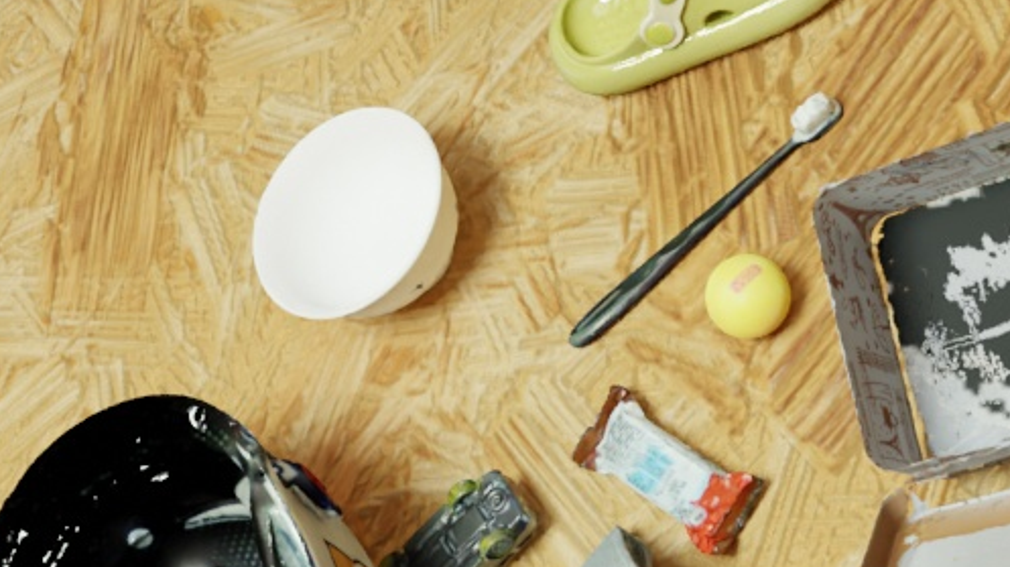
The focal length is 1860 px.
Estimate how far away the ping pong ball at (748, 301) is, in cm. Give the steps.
Edges: (703, 296), (792, 296)
Actual size ≈ 4.2 cm
Apparent size = 792 − 703 = 89 px
Distance = focal length × actual size / apparent size = 1860 × 4.2 / 89 = 87.8 cm
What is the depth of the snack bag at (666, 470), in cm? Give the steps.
Edges: (593, 423), (743, 526)
Actual size ≈ 8.6 cm
Apparent size = √((743 − 593)² + (526 − 423)²) = 182 px
Distance = focal length × actual size / apparent size = 1860 × 8.6 / 182 = 87.9 cm
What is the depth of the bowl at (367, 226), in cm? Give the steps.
Edges: (359, 108), (359, 318)
Actual size ≈ 11.1 cm
Apparent size = 318 − 108 = 210 px
Distance = focal length × actual size / apparent size = 1860 × 11.1 / 210 = 98.3 cm
